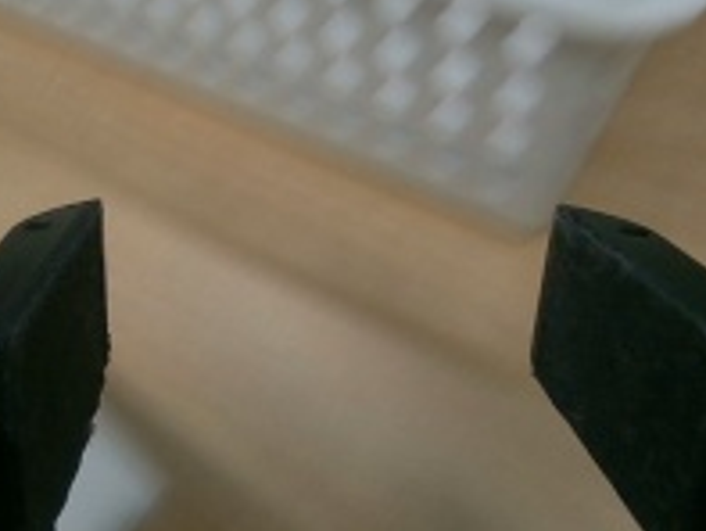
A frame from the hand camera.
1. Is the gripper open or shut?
Open, with jaws apart
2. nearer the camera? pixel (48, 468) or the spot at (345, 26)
pixel (48, 468)
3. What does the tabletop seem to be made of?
It seems to be made of light brown wood or a wood-look material.
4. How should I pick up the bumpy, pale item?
Grip it gently by an edge and keep it level as you lift.
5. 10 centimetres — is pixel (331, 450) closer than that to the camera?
no
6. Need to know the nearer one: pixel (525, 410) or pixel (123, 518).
pixel (123, 518)
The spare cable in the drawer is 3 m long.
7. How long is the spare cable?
The spare cable is 3 m long.
